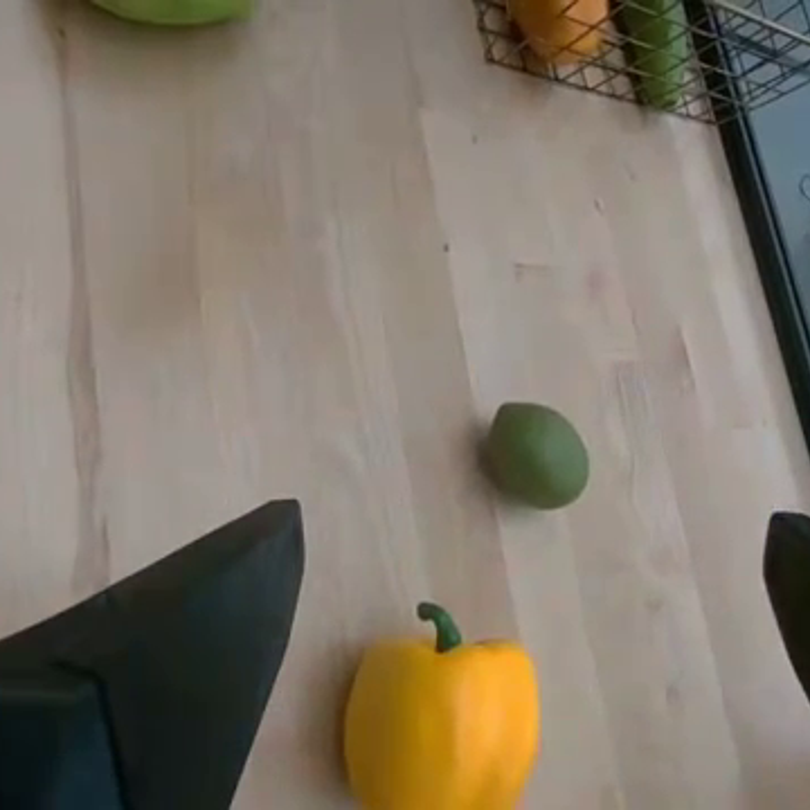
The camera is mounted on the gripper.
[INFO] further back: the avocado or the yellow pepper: avocado
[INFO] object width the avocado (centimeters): 6
